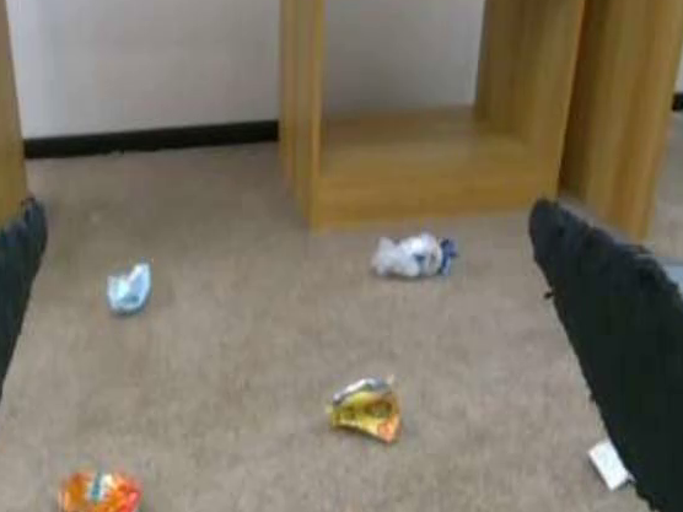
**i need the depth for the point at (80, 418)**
31.3in

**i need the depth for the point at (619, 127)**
52.4in

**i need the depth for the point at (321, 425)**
32.6in

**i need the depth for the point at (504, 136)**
60.1in

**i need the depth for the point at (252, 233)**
49.1in

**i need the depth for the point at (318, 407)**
33.8in

